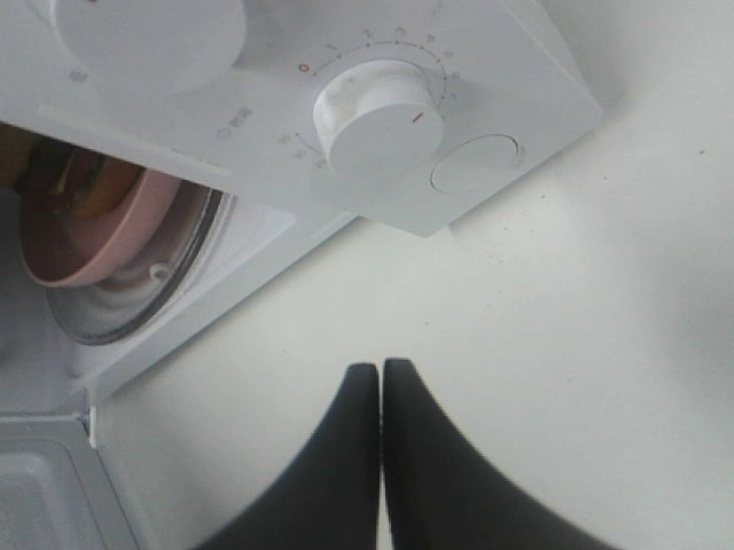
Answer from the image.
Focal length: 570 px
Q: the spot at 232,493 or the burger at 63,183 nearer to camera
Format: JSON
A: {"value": "spot at 232,493"}
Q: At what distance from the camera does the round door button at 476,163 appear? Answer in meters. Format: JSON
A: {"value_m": 0.218}
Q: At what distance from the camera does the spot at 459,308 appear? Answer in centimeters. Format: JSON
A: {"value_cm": 25.6}
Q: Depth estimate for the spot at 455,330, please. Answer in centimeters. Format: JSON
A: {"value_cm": 25.4}
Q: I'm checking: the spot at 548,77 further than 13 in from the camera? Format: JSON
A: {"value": false}
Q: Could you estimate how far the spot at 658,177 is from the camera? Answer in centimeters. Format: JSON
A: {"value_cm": 22.1}
